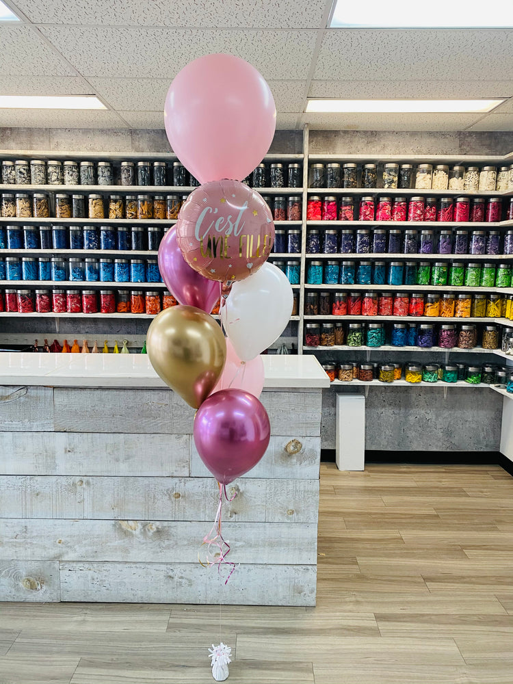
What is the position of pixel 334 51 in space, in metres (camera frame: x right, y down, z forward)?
(0.35, -1.29, 2.25)

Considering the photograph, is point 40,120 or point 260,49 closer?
point 260,49

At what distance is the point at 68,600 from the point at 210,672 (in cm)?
74

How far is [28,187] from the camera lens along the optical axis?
11.6 ft

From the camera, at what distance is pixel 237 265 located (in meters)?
1.33

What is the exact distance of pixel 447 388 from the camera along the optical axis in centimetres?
397

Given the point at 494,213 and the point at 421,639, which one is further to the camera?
the point at 494,213

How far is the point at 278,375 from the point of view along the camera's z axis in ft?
6.89

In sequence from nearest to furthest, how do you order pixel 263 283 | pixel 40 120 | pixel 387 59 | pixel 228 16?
pixel 263 283 < pixel 228 16 < pixel 387 59 < pixel 40 120

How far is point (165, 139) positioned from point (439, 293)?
7.66 ft

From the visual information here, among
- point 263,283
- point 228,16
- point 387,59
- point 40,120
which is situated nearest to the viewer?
point 263,283

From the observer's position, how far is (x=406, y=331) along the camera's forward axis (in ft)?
12.2

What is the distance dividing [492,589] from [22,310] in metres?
3.41

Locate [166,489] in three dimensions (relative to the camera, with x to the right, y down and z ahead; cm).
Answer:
(-38, 62, 212)

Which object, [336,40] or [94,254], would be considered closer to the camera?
[336,40]

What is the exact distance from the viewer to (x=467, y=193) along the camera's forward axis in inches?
137

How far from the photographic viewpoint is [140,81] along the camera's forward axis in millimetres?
2678

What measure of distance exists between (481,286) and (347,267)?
973 millimetres

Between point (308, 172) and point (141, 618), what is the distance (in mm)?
3007

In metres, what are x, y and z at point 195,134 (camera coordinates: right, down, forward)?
(-0.16, -0.56, 1.35)

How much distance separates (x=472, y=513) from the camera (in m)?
3.13

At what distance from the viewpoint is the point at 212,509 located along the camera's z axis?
2123 millimetres

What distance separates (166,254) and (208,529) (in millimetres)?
1217
